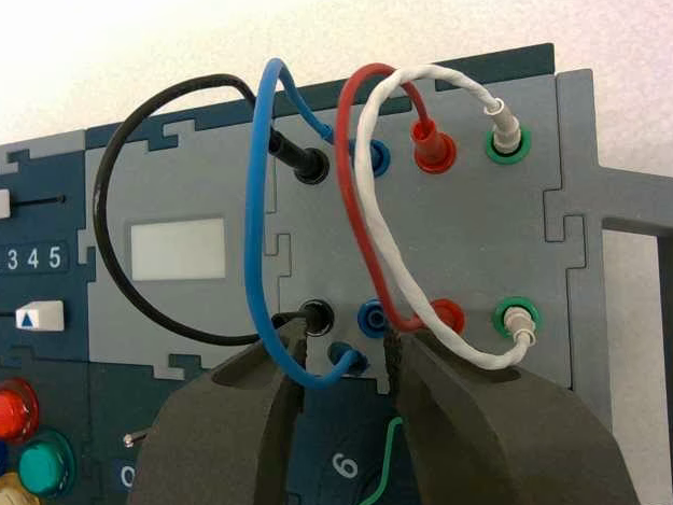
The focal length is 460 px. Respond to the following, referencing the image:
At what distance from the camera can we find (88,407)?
0.21 m

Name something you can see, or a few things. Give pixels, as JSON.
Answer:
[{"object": "white lead", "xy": [382, 224]}, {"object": "red lead", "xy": [349, 209]}, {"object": "blue wire", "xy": [257, 209]}, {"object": "looped black lead", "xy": [100, 218]}, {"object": "pale display window", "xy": [178, 249]}]

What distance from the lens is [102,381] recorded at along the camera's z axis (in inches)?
8.01

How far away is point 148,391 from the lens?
0.641 ft

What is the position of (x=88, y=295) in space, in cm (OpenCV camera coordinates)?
(-11.5, 2.0, 20.7)

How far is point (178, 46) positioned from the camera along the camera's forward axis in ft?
0.98

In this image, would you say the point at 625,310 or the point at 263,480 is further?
the point at 625,310

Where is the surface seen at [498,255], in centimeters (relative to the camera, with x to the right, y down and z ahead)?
(5.2, 0.1, 15.0)

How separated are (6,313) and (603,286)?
262mm

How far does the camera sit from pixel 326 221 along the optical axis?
17.0 centimetres

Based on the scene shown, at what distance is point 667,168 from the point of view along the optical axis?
0.689 ft

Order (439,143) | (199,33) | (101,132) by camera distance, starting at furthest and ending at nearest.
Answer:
(199,33)
(101,132)
(439,143)

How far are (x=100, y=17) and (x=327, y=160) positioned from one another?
0.868ft

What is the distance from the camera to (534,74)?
0.486ft

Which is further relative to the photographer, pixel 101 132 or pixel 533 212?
pixel 101 132

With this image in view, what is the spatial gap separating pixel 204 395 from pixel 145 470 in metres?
0.02

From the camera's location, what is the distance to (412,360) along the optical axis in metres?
0.12

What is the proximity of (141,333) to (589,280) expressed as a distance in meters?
0.17
